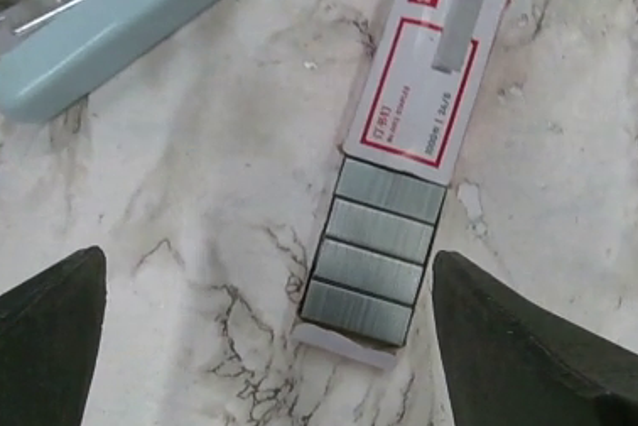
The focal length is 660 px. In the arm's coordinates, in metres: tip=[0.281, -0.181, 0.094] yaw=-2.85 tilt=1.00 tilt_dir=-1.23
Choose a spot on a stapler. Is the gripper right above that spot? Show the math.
Stapler: pixel (68, 2)
Where the gripper would land: (297, 268)
Offset right in the image ≈ -0.072 m
Offset up in the image ≈ 0.086 m
Image right, in the arm's axes = (cos(yaw), sin(yaw)) = (cos(-2.85), sin(-2.85)) = (-0.958, -0.287)
Image up, in the arm's axes = (-sin(yaw), cos(yaw)) = (0.287, -0.958)
Move = offset right × image right + offset up × image up = -0.072 × (-0.958, -0.287) + 0.086 × (0.287, -0.958) = (0.094, -0.062) m
Target = tip + move = (0.281, -0.181) + (0.094, -0.062) = (0.375, -0.243) m
Length of the move = √(0.094² + (-0.062)²) = 0.113 m
Lined up (within 0.02 m)? 0.113 ≥ 0.02, so no
